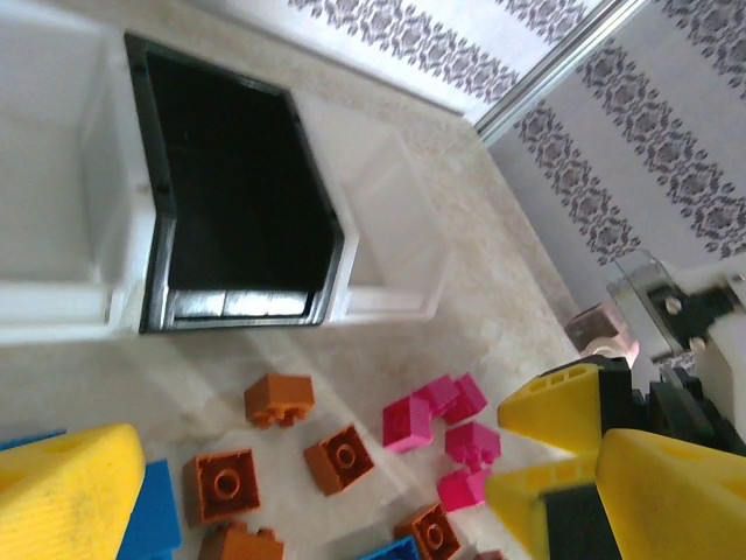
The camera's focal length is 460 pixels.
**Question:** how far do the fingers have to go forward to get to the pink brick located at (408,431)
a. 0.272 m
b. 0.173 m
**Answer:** b.

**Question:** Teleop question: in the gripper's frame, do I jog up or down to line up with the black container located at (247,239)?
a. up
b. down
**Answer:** b.

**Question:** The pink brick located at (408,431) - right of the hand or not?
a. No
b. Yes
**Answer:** b.

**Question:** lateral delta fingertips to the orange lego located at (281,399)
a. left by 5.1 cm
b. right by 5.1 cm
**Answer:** a.

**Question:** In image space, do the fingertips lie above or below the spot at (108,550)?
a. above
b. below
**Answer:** a.

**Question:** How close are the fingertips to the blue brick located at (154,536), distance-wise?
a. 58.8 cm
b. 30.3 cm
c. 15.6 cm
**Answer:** c.

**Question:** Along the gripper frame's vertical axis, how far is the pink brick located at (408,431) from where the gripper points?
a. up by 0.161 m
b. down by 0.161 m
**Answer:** b.

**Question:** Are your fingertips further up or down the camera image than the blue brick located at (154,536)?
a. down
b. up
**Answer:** b.

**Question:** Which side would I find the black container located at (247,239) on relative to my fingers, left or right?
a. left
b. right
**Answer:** a.

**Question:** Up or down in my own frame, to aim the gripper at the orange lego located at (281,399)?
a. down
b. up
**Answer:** a.

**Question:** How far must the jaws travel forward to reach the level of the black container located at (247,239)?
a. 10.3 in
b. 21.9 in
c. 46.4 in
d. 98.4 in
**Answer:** a.

